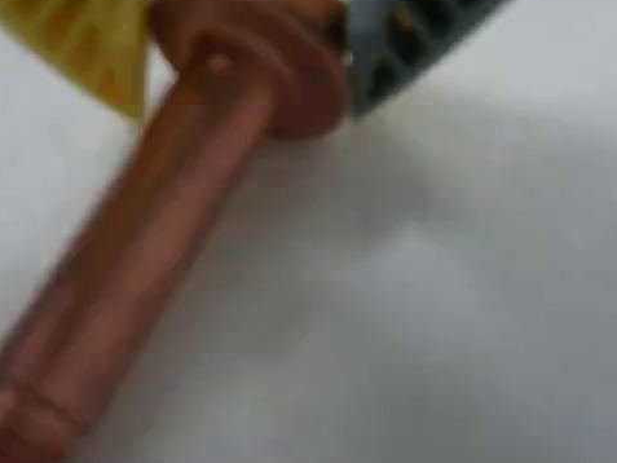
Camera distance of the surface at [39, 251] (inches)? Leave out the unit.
5
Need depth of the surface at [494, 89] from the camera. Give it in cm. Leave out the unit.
12
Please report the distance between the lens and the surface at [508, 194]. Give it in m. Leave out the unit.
0.13
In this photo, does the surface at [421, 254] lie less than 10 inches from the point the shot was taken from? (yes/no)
Yes.
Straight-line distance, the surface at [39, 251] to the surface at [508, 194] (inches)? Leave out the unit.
4
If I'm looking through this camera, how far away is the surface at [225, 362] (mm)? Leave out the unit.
145
